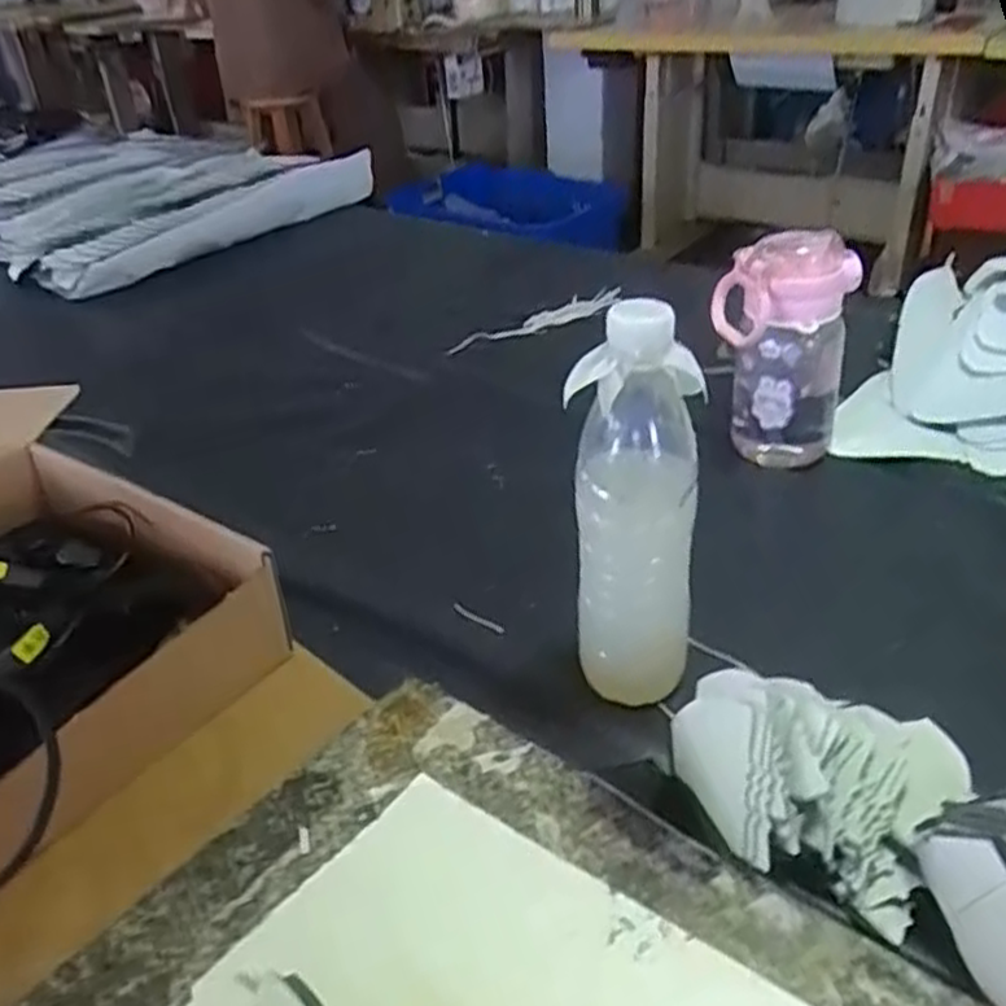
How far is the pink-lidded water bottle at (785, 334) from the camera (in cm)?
72.7
